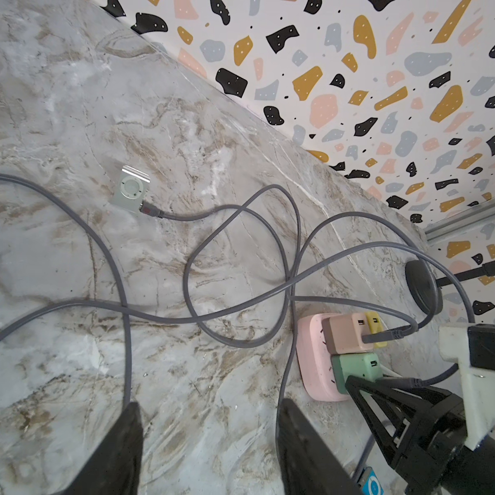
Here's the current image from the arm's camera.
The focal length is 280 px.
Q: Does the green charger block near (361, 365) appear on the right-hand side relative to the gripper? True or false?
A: True
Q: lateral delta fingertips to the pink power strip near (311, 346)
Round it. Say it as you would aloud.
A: Five inches to the right
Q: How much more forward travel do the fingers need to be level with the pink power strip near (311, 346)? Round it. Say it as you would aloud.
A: Seven inches
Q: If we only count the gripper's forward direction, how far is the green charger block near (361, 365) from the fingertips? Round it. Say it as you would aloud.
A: Six inches
